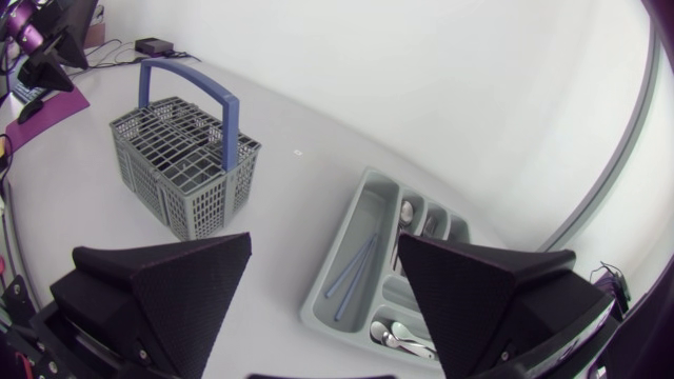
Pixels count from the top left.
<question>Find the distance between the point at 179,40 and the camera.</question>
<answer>86.8 cm or so.</answer>
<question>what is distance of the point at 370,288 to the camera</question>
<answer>The point at 370,288 sits about 32.3 cm away.</answer>
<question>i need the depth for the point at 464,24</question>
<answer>Somewhere near 49.4 cm.</answer>
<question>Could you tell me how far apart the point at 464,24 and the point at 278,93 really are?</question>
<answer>67.0 cm or so.</answer>
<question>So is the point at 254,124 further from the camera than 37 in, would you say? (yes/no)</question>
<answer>No.</answer>
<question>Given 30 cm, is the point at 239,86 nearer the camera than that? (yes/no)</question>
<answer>No.</answer>
